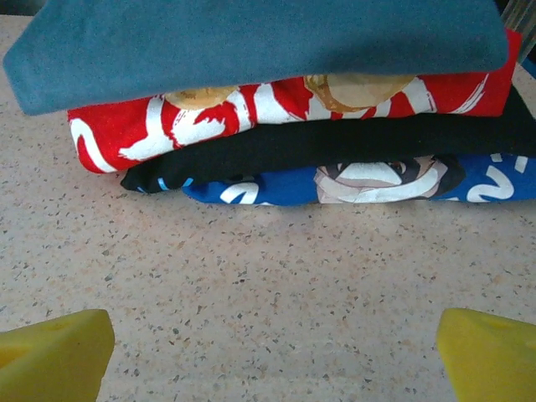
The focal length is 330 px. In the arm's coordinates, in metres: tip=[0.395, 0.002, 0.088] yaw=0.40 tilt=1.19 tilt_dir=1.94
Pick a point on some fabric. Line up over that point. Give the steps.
Fabric: at (322, 142)
Going straight down, the gripper lands at: (263, 389)
Offset right in the picture ≈ 0.030 m
Offset up in the picture ≈ 0.110 m
Picture right, in the arm's axes = (cos(yaw), sin(yaw)) = (cos(0.40), sin(0.40)) = (0.921, 0.389)
Picture up, in the arm's axes = (-sin(yaw), cos(yaw)) = (-0.389, 0.921)
Move = offset right × picture right + offset up × picture up = 0.030 × (0.921, 0.389) + 0.110 × (-0.389, 0.921) = (-0.015, 0.113) m
New position = tip + move = (0.395, 0.002) + (-0.015, 0.113) = (0.380, 0.115) m
Length of the move = √((-0.015)² + 0.113²) = 0.114 m
Lined up to begin with (within 0.02 m)? 0.114 ≥ 0.02, so no
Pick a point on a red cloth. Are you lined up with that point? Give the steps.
Red cloth: at (115, 136)
Going straight down, the gripper lands at: (263, 389)
Offset right in the picture ≈ -0.085 m
Offset up in the picture ≈ 0.113 m
Picture right, in the arm's axes = (cos(yaw), sin(yaw)) = (cos(0.40), sin(0.40)) = (0.921, 0.389)
Picture up, in the arm's axes = (-sin(yaw), cos(yaw)) = (-0.389, 0.921)
Move = offset right × picture right + offset up × picture up = -0.085 × (0.921, 0.389) + 0.113 × (-0.389, 0.921) = (-0.122, 0.071) m
New position = tip + move = (0.395, 0.002) + (-0.122, 0.071) = (0.273, 0.073) m
Length of the move = √((-0.122)² + 0.071²) = 0.141 m
Lined up (within 0.02 m)? 0.141 ≥ 0.02, so no
